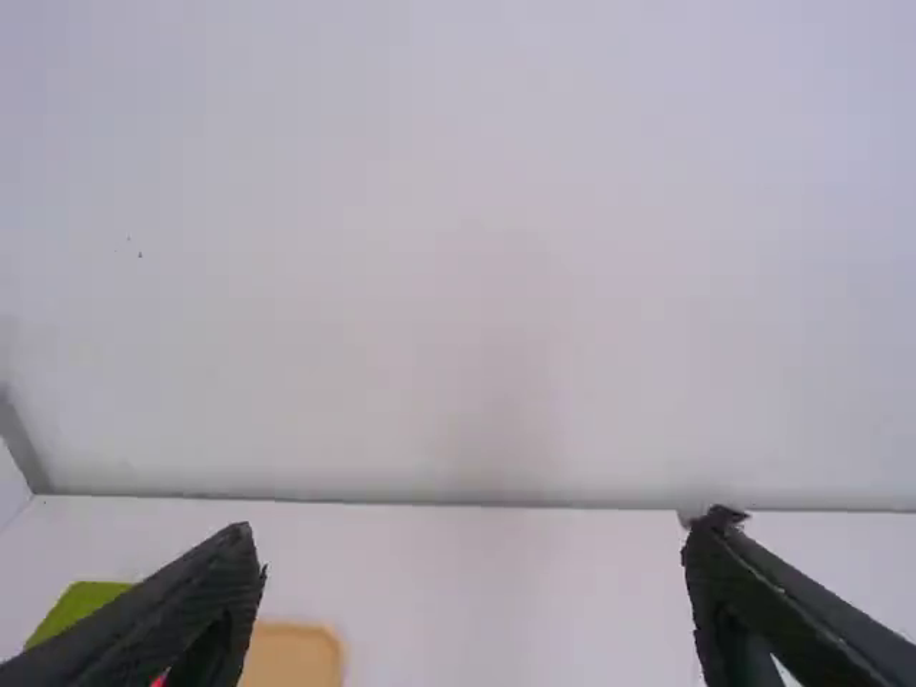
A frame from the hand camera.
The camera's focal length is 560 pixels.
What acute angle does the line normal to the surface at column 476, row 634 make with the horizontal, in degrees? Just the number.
90
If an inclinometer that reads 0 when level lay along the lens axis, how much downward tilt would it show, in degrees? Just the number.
28
